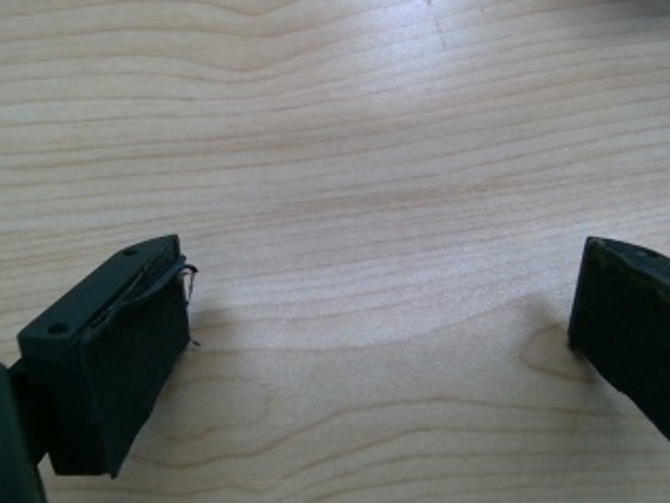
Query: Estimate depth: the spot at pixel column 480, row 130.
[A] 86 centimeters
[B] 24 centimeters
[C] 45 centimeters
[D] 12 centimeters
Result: D
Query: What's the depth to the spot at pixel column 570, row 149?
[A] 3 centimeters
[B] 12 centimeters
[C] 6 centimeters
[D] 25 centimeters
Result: B
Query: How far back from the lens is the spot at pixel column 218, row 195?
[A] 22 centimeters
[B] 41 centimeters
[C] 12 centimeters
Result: C
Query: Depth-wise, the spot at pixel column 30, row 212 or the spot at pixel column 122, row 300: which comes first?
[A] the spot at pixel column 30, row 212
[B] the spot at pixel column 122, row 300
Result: B
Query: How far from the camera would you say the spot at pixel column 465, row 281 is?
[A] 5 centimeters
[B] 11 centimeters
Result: B
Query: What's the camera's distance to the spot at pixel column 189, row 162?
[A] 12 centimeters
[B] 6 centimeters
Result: A
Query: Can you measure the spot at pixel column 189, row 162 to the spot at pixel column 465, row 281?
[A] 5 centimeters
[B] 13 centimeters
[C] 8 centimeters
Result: C
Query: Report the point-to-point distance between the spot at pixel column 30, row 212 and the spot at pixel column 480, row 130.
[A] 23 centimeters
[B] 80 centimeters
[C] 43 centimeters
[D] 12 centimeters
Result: D
